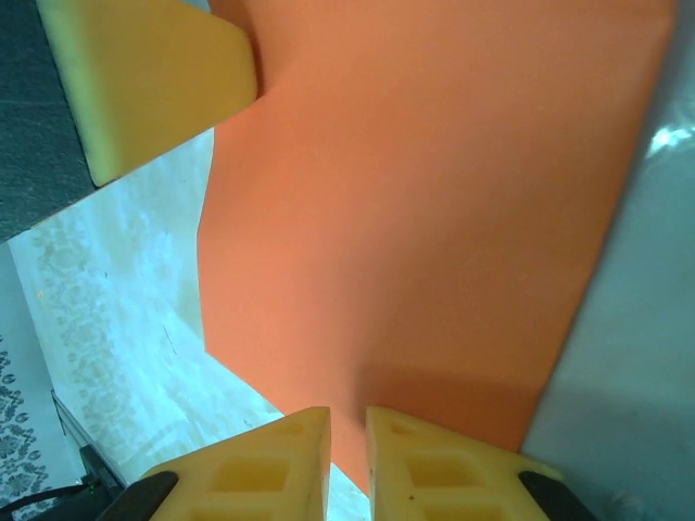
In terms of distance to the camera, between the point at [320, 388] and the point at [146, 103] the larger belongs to the point at [320, 388].
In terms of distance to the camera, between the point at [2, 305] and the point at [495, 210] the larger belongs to the point at [2, 305].
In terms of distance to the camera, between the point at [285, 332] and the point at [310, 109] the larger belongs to the point at [285, 332].
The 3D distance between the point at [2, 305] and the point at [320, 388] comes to 64 centimetres.
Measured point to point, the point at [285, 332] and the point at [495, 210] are 7 centimetres apart.
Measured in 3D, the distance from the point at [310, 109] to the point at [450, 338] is 5 centimetres.
